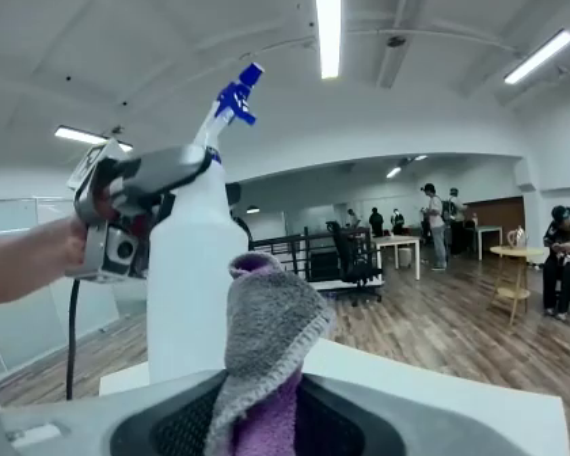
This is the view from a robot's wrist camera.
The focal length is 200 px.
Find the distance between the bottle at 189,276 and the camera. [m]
The bottle at 189,276 sits about 0.12 meters away.
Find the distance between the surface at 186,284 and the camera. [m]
The surface at 186,284 sits about 0.12 meters away.
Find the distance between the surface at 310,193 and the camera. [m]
The surface at 310,193 sits about 5.43 meters away.
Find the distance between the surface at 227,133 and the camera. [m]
The surface at 227,133 sits about 3.56 meters away.
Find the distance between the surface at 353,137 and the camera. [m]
The surface at 353,137 sits about 3.29 meters away.
